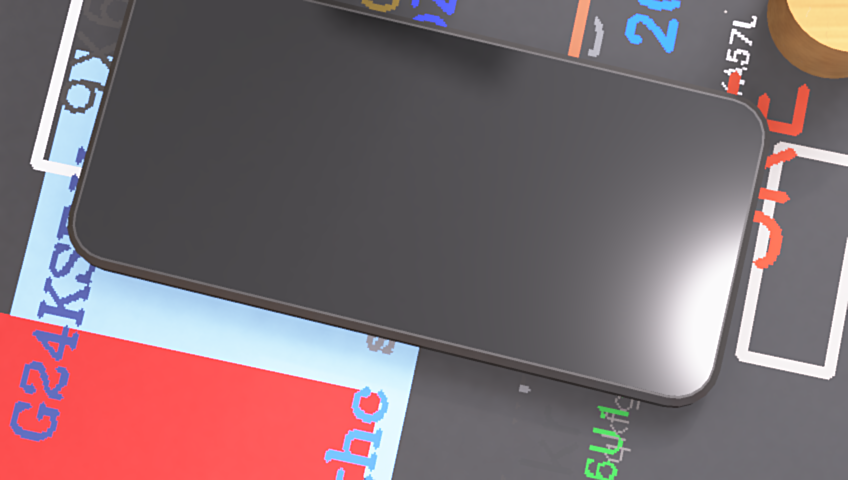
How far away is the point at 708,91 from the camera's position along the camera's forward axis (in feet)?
1.31

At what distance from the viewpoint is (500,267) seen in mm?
393

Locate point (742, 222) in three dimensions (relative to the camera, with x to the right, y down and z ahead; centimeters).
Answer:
(6.8, -0.4, 39.3)

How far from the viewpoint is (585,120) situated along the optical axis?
0.40 metres

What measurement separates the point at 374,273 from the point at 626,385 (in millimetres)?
58

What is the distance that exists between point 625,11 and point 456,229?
0.06 m

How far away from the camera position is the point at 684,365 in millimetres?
388

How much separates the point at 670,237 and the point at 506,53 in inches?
2.10

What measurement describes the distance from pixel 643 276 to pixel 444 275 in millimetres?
42

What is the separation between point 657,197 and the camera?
1.294ft

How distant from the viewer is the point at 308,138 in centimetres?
39.8

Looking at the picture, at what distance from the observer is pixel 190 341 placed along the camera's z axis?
0.40 metres

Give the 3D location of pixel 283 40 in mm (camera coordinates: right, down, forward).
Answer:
(-31, -43, 402)

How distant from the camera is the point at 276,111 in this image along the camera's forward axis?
0.40 m

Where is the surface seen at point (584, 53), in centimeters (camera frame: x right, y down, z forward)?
(3.5, -4.1, 40.8)

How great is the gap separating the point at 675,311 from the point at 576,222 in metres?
0.03

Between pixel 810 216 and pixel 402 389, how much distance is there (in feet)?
0.32

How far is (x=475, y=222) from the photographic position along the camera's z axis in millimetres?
394
